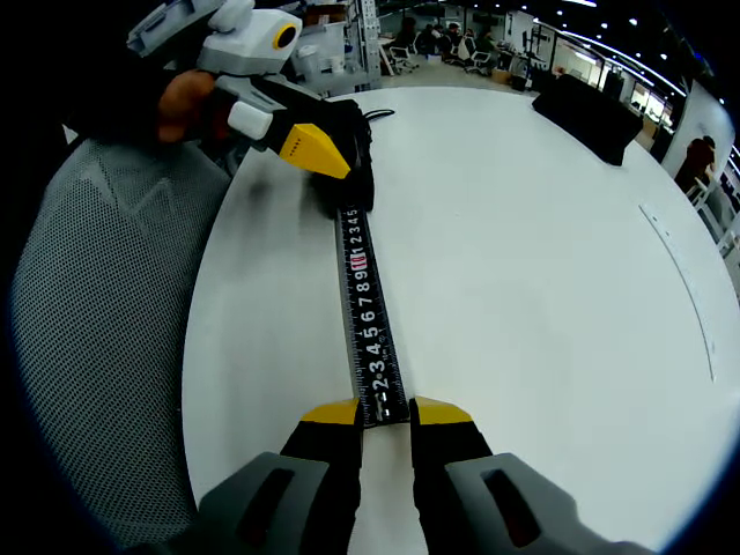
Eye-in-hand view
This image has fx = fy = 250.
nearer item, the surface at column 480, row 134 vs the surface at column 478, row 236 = surface at column 478, row 236
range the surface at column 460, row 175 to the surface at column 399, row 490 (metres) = 0.267
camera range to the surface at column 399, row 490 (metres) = 0.099
